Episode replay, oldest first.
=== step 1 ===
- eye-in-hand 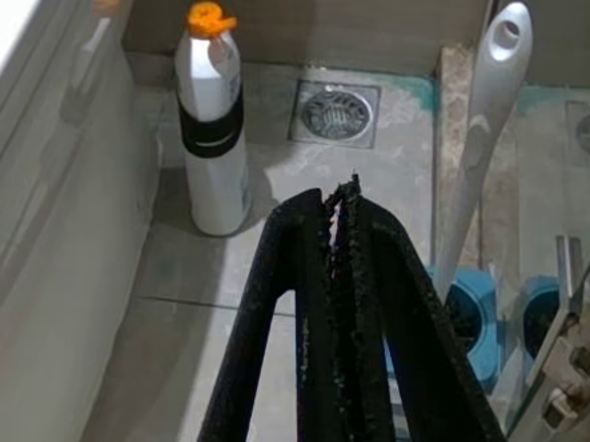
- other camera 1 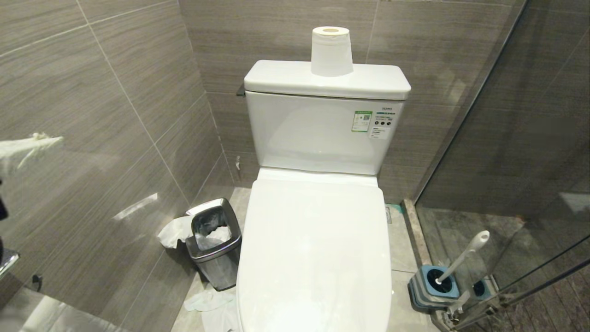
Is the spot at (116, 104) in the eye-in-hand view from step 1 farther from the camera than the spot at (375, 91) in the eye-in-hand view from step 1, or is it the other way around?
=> The spot at (375, 91) in the eye-in-hand view from step 1
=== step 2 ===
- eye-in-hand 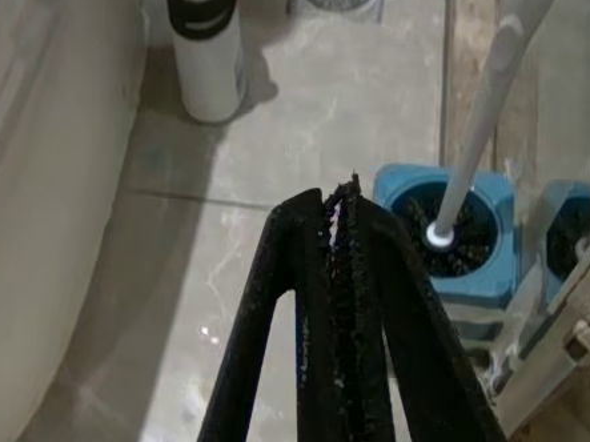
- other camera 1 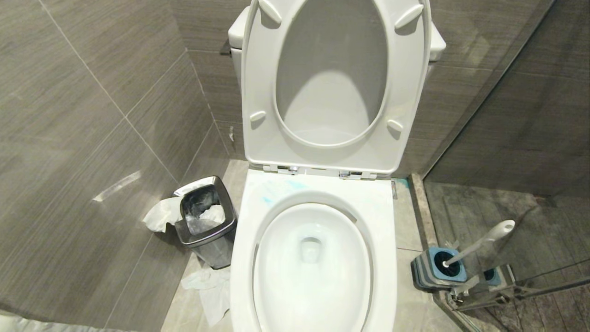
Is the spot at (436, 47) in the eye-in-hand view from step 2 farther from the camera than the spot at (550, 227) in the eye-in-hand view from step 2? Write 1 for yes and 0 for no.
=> 1
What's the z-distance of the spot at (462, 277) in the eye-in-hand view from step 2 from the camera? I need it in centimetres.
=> About 57.4cm
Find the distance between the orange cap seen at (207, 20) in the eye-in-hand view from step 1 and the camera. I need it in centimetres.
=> About 70.9cm
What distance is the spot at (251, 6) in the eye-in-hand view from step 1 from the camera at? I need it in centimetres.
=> About 99.5cm
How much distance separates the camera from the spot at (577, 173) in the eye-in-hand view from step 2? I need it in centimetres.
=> About 45.9cm
